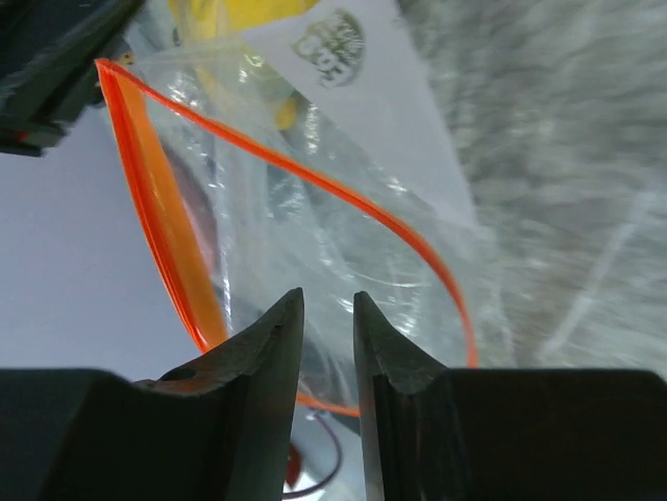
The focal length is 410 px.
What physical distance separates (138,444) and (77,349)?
729 millimetres

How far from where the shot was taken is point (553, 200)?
0.169 metres

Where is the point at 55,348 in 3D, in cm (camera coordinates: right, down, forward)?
(-43.6, 15.2, 61.7)

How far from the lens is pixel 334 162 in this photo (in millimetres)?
257

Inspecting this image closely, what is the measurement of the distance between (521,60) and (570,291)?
10.5 centimetres

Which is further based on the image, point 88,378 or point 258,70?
point 258,70

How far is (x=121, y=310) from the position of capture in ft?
2.205

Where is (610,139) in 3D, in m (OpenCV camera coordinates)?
(0.094, -0.038, 0.142)

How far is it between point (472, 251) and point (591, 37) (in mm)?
112

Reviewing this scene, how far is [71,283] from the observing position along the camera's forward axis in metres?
0.616

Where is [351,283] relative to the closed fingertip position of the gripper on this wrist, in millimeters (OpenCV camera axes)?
(13, 9, 170)

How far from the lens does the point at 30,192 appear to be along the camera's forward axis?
0.562 meters

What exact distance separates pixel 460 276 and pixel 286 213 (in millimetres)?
140

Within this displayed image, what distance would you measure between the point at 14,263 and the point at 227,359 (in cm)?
64.8

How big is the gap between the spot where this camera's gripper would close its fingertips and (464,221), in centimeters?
9.7

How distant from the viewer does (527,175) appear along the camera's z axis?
0.561ft

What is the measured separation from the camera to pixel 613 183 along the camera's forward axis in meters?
0.149

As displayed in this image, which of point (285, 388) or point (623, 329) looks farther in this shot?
point (623, 329)

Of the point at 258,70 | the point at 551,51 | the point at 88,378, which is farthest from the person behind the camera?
the point at 258,70

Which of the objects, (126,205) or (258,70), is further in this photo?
(126,205)

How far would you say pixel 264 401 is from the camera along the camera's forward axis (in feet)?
0.277

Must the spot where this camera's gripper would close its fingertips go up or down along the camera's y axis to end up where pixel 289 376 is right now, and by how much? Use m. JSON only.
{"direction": "down", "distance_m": 0.018}

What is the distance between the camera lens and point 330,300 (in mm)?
346

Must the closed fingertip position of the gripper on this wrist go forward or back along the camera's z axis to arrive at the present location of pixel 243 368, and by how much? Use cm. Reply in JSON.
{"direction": "back", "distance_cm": 7.0}

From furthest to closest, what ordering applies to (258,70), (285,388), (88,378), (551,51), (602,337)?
(258,70)
(602,337)
(551,51)
(285,388)
(88,378)

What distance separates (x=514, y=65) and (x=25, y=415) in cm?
17.0

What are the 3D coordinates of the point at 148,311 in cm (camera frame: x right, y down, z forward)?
(-33.3, 10.9, 70.2)
